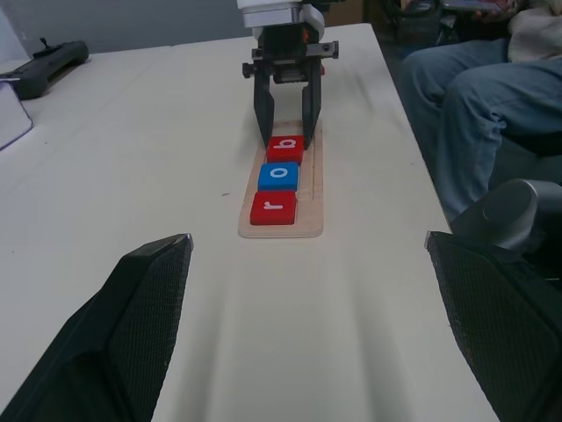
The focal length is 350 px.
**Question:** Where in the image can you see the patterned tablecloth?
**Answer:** I can't spot any patterned tablecloth.

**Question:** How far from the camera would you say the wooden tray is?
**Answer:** 0.267 metres

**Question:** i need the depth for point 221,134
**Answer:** 0.353 metres

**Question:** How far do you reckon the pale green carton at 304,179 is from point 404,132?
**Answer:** I can't spot any pale green carton.

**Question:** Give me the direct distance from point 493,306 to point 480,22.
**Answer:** 1.163 metres

